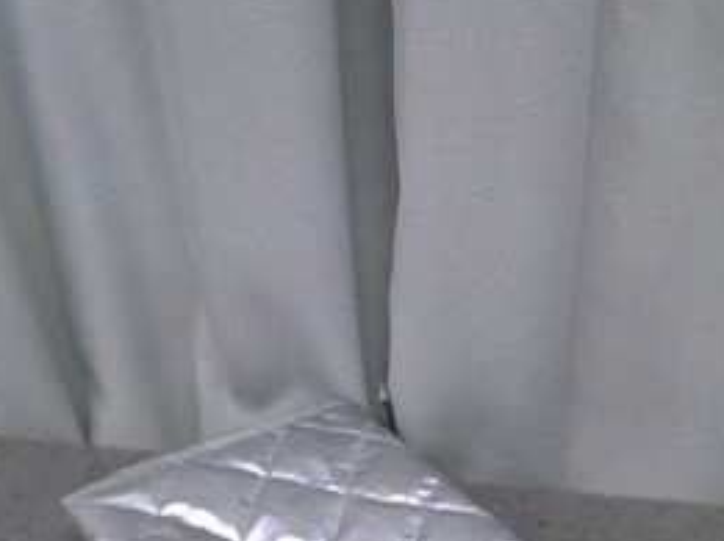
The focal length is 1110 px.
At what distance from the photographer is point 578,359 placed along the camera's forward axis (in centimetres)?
51.7

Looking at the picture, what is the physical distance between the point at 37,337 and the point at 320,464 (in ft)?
0.501

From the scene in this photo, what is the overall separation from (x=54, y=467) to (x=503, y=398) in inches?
8.82

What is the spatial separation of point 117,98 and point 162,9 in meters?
0.057

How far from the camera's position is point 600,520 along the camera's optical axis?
0.534 m

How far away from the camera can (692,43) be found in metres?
0.448

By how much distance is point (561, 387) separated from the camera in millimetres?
518

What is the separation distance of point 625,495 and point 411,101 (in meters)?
0.239

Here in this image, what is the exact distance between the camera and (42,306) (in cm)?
53.4

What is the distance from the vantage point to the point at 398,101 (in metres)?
0.448

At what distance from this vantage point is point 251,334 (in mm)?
517

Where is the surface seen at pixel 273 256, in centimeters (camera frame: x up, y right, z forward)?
(0.5, -3.8, 49.6)

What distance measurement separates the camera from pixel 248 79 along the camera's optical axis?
1.500 feet

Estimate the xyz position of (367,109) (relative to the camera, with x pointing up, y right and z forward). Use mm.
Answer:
(66, 3, 481)

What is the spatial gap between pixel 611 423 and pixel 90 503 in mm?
249

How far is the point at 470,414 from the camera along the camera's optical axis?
51.9 cm

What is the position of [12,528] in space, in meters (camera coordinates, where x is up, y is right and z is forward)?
(-0.118, -0.159, 0.503)
